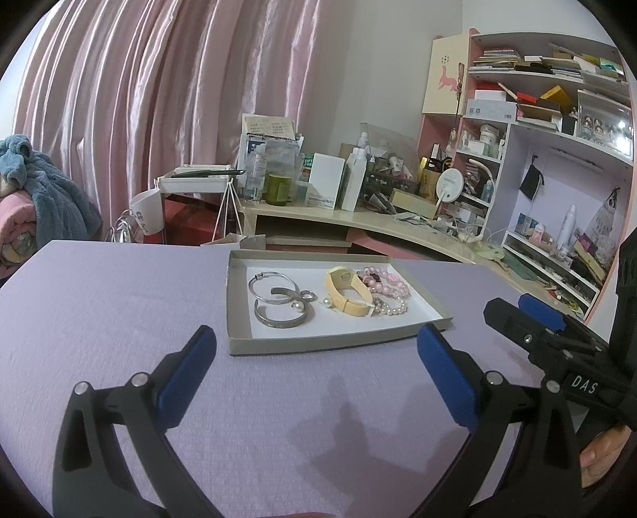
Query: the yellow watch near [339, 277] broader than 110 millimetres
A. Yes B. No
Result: B.
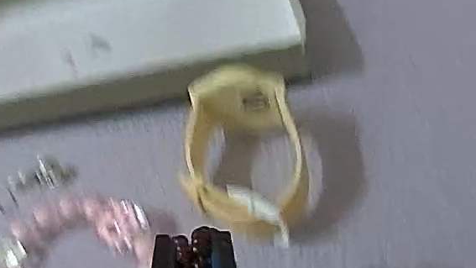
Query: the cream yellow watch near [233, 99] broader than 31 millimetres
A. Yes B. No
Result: A.
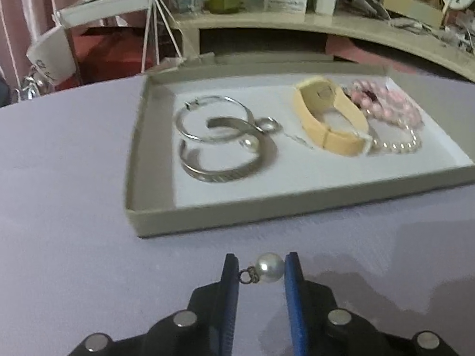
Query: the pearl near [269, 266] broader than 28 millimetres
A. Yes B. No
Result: B.
